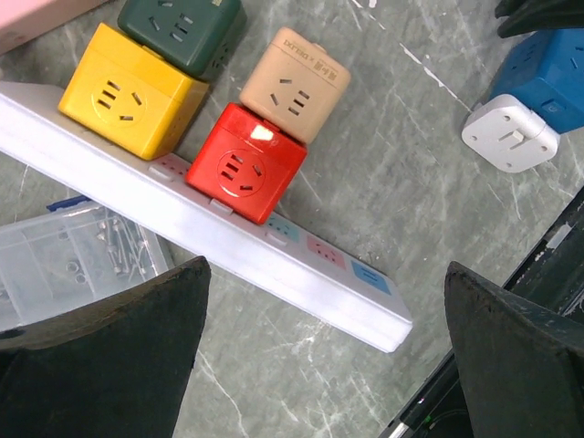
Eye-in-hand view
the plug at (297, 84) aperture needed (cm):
5
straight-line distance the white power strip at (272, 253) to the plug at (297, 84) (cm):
11
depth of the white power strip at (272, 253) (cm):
25
